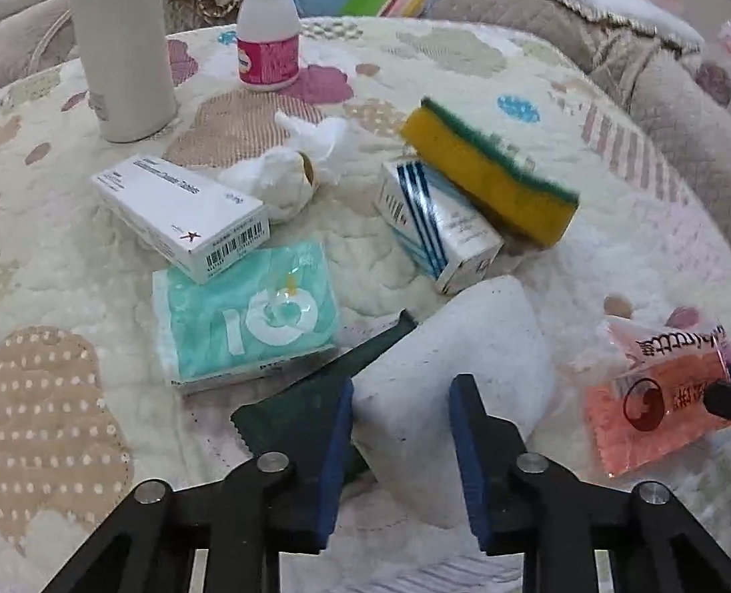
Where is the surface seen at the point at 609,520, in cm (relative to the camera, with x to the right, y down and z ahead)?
(4.6, 4.4, 6.0)

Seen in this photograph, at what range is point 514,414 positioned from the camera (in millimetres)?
135

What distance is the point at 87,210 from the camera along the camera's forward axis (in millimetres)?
212

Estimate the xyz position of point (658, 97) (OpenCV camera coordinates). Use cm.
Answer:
(75.3, -52.3, 77.7)

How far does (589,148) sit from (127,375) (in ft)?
1.210

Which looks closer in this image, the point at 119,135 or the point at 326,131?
the point at 326,131

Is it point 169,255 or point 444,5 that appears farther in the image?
point 444,5

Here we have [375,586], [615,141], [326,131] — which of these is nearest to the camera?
[375,586]

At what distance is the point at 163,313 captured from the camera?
0.155 metres

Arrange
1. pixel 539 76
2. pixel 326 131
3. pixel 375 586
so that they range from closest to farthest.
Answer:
1. pixel 375 586
2. pixel 326 131
3. pixel 539 76

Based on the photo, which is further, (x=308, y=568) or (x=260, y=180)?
(x=260, y=180)

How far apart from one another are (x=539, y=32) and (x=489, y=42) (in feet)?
2.251

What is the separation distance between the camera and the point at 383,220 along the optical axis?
227 millimetres

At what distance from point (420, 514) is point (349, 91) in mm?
294

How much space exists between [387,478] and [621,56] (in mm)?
1282

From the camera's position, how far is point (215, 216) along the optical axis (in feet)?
0.532

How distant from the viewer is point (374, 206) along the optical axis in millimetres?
232

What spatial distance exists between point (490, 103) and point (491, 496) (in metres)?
0.329

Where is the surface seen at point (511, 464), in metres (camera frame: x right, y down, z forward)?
(0.030, 0.035, 0.076)

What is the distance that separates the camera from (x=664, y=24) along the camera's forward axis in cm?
92.9

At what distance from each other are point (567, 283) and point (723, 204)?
0.803 m

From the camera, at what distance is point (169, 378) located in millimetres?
146

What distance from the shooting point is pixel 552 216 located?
17.6 cm
